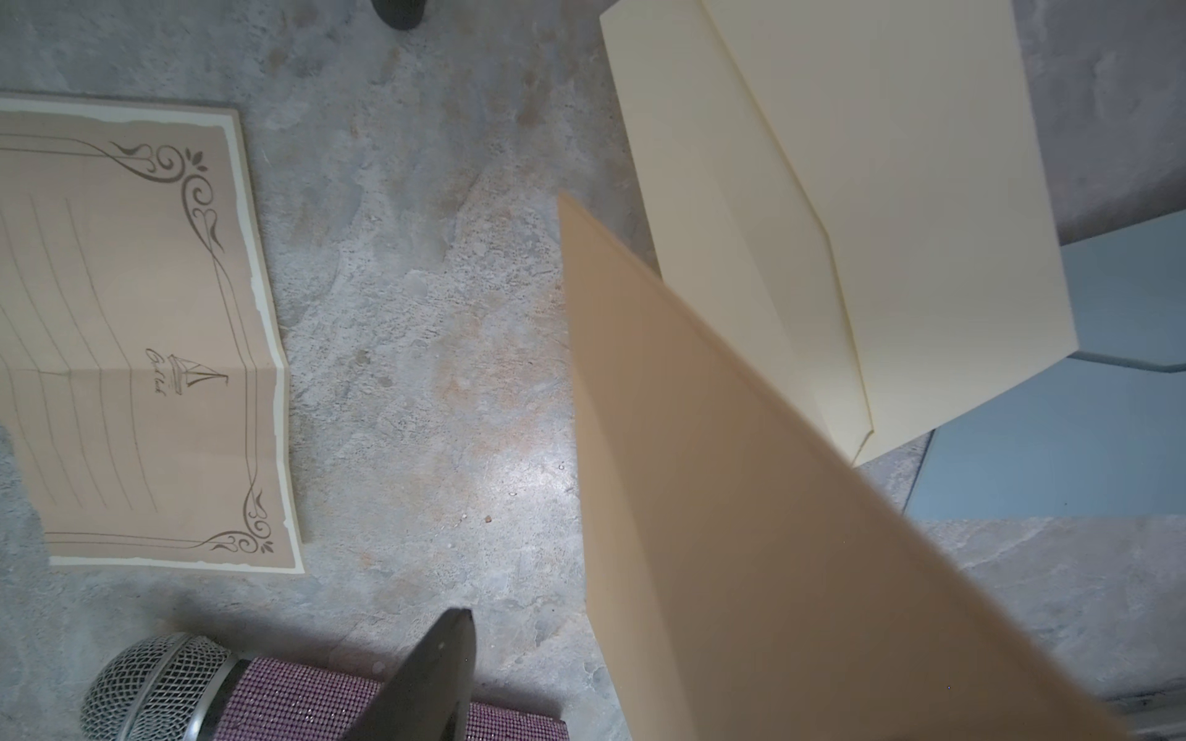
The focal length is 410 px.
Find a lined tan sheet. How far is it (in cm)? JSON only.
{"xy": [141, 333], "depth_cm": 16.6}
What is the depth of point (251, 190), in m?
0.152
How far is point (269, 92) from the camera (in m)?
0.143
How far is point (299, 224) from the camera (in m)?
0.157
